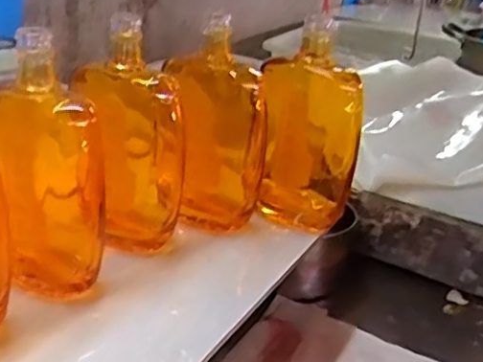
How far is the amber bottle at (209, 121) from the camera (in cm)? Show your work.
Edge pixels: (213, 14), (239, 229)
True span: about 20.7 cm
Span in the image = sqrt((239 - 213)^2 + (229 - 14)^2) = 217 px
Focal length: about 620 px
Depth = focal length * true span / span in the image = 620 * 20.7 / 217 = 59.1 cm
